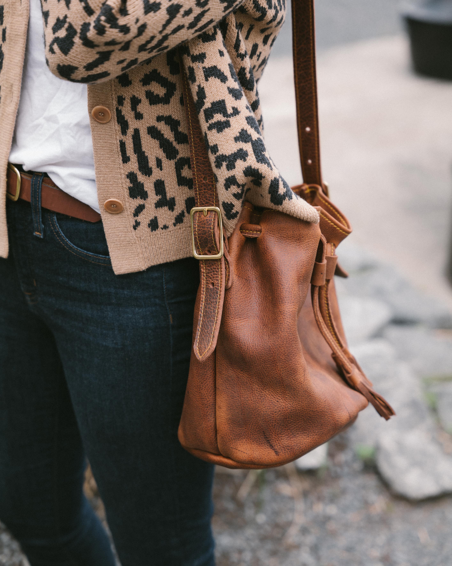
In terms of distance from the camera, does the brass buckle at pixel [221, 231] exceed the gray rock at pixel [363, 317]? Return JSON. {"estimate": false}
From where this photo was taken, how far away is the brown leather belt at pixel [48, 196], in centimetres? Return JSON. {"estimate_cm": 86.6}
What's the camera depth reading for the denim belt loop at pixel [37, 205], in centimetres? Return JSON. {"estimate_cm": 87.1}
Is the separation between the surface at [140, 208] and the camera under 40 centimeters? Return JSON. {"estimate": false}
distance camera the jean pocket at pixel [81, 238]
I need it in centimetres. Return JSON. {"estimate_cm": 86.7}
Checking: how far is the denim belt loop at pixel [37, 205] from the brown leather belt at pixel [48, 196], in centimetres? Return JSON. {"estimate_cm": 1.7}
